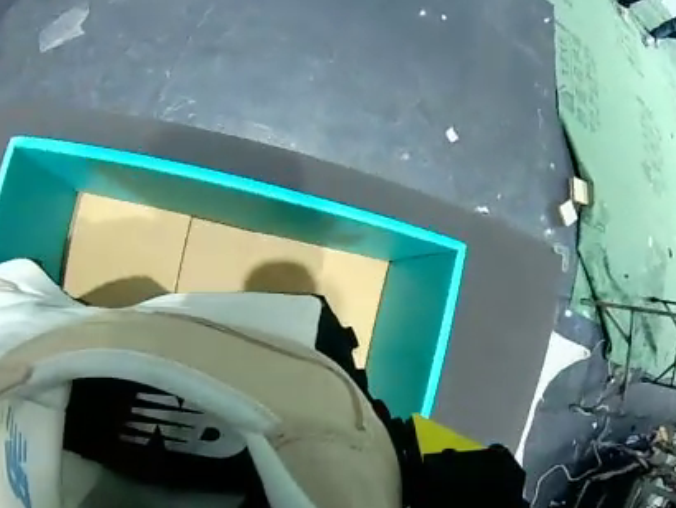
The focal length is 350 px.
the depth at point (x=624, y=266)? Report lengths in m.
Point (x=624, y=266) sits about 1.520 m away.
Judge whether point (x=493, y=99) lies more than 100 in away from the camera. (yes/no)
No
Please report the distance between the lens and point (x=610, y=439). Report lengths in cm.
Estimated at 150.8 cm.
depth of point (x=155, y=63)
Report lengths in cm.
I'd say 105.0 cm.
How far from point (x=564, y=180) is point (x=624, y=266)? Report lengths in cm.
It comes to 67.9 cm.
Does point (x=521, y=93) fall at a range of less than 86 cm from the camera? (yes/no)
No
